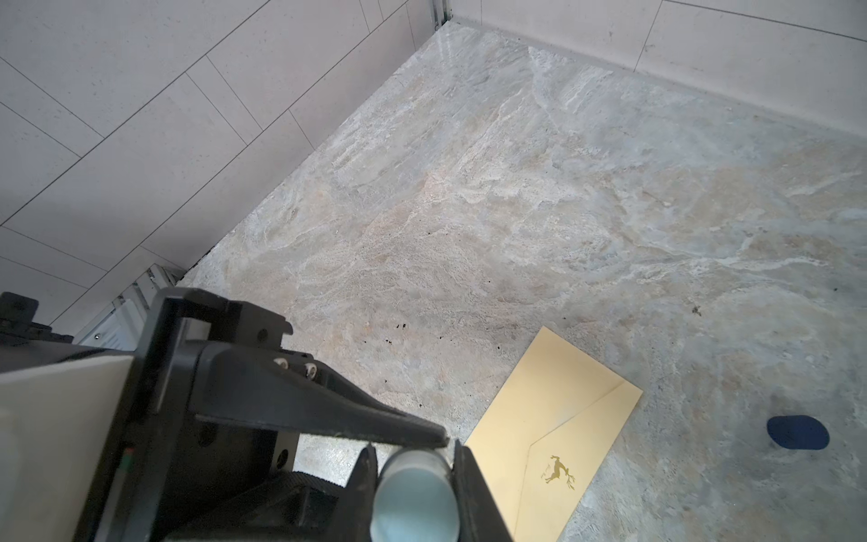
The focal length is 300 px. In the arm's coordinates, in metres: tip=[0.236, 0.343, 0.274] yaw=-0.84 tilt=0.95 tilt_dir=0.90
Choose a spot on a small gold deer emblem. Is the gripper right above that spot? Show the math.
Small gold deer emblem: pixel (558, 465)
Spot straight below the gripper: (414, 466)
Offset right in the image ≈ 0.084 m
Offset up in the image ≈ -0.007 m
Image right, in the arm's axes = (cos(yaw), sin(yaw)) = (cos(-0.84), sin(-0.84)) = (0.667, -0.745)
Image up, in the arm's axes = (-sin(yaw), cos(yaw)) = (0.745, 0.667)
Move = offset right * image right + offset up * image up = 0.084 * (0.667, -0.745) + (-0.007) * (0.745, 0.667) = (0.051, -0.067) m
Goal = tip + move = (0.236, 0.343) + (0.051, -0.067) = (0.287, 0.276) m
Length of the move = sqrt(0.051^2 + (-0.067)^2) = 0.084 m
Lined up (within 0.02 m)? 0.084 >= 0.02, so no
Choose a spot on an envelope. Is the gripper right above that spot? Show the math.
Envelope: pixel (540, 441)
Spot straight below the gripper: (414, 466)
Offset right in the image ≈ 0.070 m
Offset up in the image ≈ 0.014 m
Image right, in the arm's axes = (cos(yaw), sin(yaw)) = (cos(-0.84), sin(-0.84)) = (0.667, -0.745)
Image up, in the arm's axes = (-sin(yaw), cos(yaw)) = (0.745, 0.667)
Move = offset right * image right + offset up * image up = 0.070 * (0.667, -0.745) + 0.014 * (0.745, 0.667) = (0.057, -0.043) m
Goal = tip + move = (0.236, 0.343) + (0.057, -0.043) = (0.293, 0.300) m
Length of the move = sqrt(0.057^2 + (-0.043)^2) = 0.071 m
Lined up (within 0.02 m)? 0.071 >= 0.02, so no
